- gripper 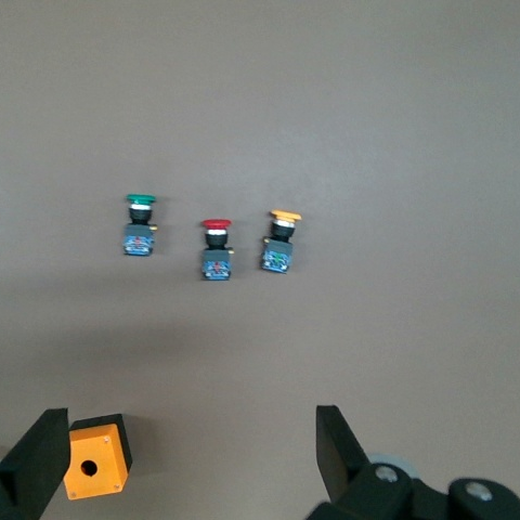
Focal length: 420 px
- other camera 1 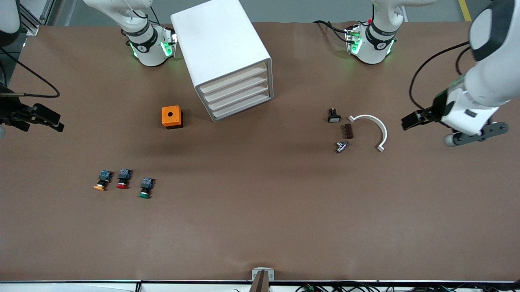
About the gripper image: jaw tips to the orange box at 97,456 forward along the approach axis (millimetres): 345
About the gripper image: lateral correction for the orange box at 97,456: left
